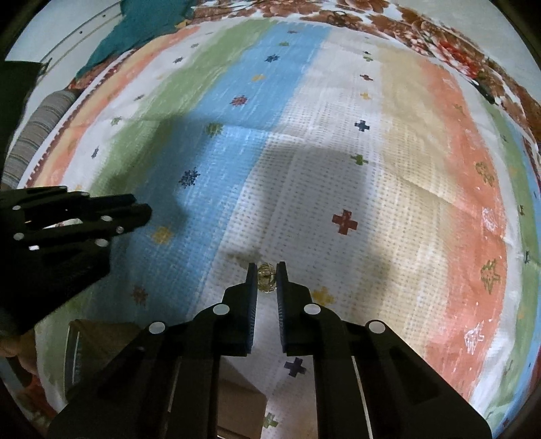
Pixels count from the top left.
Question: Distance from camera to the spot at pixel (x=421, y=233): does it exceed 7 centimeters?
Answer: Yes

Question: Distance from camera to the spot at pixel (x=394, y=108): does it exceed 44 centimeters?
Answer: No

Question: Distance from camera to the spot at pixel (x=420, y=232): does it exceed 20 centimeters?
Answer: No

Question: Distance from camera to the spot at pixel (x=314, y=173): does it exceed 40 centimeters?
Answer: No

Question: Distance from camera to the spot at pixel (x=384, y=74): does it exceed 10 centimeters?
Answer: Yes

